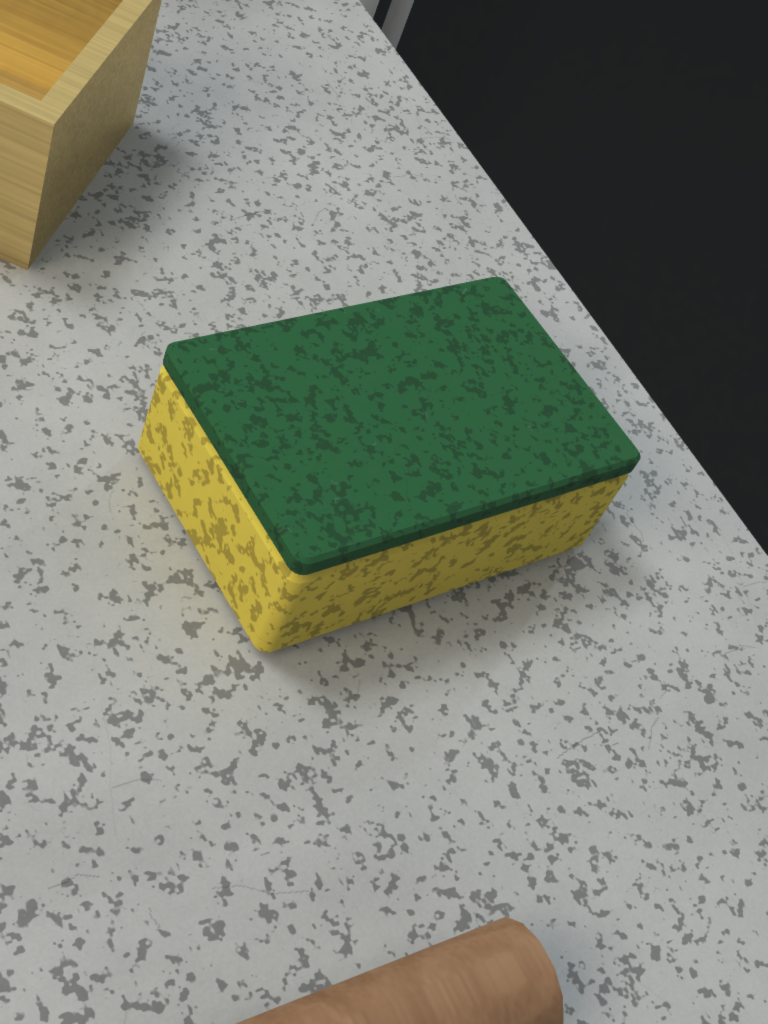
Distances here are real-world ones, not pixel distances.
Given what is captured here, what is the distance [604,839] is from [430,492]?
0.086 metres

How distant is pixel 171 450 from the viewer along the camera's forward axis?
13.60 inches

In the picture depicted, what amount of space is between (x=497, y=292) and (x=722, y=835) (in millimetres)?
144

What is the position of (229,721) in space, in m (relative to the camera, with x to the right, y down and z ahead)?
(-0.033, 0.045, 0.324)

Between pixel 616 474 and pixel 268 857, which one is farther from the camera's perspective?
pixel 616 474

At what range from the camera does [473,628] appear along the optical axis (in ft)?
1.184

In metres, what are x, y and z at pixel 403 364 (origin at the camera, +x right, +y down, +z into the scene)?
(0.005, -0.035, 0.356)

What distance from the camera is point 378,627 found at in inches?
13.86

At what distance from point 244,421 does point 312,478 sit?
2.0 centimetres

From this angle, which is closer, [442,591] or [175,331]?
[442,591]

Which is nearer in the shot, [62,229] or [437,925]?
[437,925]

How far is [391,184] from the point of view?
459mm

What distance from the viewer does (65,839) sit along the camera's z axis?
0.296 meters

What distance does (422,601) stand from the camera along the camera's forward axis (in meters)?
0.361

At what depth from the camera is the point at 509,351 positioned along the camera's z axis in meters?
0.371

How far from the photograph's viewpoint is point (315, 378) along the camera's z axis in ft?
1.127

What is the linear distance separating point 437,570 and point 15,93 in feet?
0.494

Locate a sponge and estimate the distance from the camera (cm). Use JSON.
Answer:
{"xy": [378, 455], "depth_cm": 33.5}
